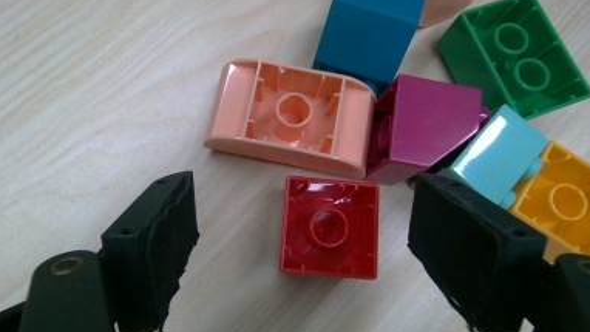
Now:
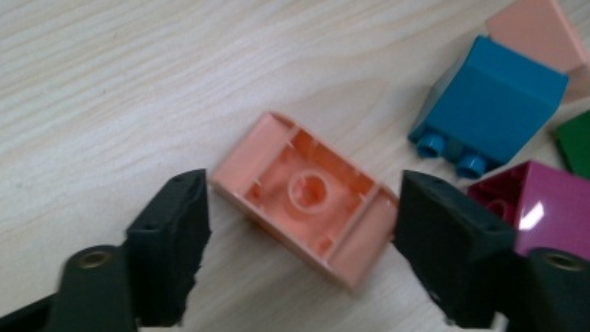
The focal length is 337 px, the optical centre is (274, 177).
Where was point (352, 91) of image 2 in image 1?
[253, 46]
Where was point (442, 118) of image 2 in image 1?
[328, 53]
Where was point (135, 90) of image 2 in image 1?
[49, 86]
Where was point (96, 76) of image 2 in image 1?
[8, 80]
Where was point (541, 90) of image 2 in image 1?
[402, 11]
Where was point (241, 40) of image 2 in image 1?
[141, 18]
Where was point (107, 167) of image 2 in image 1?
[39, 162]
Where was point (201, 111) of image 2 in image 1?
[117, 93]
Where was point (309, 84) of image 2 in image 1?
[212, 47]
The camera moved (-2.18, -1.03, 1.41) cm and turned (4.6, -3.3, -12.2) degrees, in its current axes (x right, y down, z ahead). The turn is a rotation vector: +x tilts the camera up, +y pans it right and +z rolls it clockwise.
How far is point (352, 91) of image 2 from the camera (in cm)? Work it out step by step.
Match in image 1: (253, 46)
Lens distortion: small
Without the rotation = (253, 46) rotated by (-4.6, 3.3, 12.2) degrees = (297, 77)
Shift in x = 297 - 352 = -55 px
Pixels from centre = 297 - 274 = 23 px
Depth = (focal length * move right - pixels from centre * move ahead) / shift = (337 * (-2.18) - 23 * 1.41) / (-55) = (-734.66 - 32.43) / (-55) = -767.09 / (-55) = 13.9 cm
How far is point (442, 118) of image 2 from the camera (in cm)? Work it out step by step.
Match in image 1: (328, 53)
Lens distortion: small
Without the rotation = (328, 53) rotated by (-4.6, 3.3, 12.2) degrees = (368, 97)
Shift in x = 368 - 442 = -74 px
Pixels from centre = 368 - 274 = 94 px
Depth = (focal length * move right - pixels from centre * move ahead) / shift = (337 * (-2.18) - 94 * 1.41) / (-74) = (-734.66 - 132.54) / (-74) = -867.2 / (-74) = 11.7 cm
